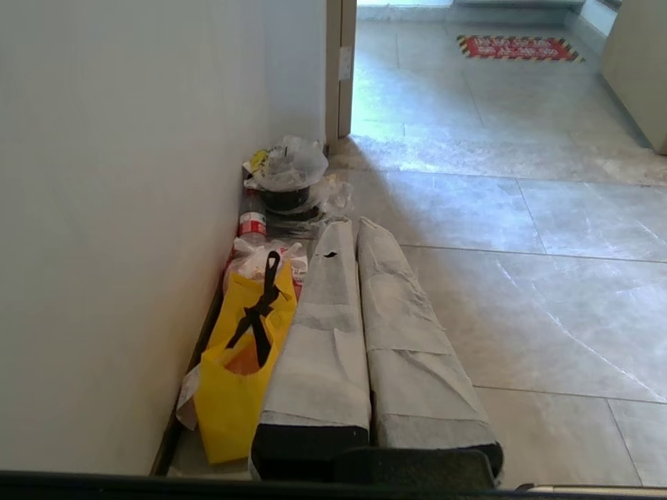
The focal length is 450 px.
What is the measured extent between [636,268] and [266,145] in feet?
3.49

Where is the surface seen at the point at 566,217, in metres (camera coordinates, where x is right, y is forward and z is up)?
(0.668, 1.327, 0.094)

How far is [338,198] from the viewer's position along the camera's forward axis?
4.064 feet

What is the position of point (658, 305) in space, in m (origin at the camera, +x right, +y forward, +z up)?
(0.750, 1.072, -0.128)

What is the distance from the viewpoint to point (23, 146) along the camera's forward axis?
0.39 metres

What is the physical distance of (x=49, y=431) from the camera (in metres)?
0.45

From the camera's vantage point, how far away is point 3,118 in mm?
366

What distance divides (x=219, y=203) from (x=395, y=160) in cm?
76.8

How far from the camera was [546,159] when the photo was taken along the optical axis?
5.196 feet

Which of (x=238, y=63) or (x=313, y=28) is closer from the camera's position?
(x=238, y=63)

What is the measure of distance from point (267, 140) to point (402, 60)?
1.31 m

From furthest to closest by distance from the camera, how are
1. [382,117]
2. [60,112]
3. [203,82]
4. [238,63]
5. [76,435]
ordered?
[382,117] > [238,63] > [203,82] > [76,435] > [60,112]

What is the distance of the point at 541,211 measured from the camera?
4.423ft

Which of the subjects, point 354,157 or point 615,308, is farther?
point 354,157

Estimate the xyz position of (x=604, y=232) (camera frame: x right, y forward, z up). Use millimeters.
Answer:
(747, 1280, 48)

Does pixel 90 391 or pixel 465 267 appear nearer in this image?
pixel 90 391

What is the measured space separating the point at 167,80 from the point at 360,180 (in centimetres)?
85.0

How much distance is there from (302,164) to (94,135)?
663mm

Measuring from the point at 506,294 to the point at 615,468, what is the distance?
16.09 inches

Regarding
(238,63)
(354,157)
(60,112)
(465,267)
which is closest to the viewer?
(60,112)

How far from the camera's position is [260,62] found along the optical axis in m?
1.22

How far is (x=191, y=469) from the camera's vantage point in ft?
2.44

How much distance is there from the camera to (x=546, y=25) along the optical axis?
2.90 meters
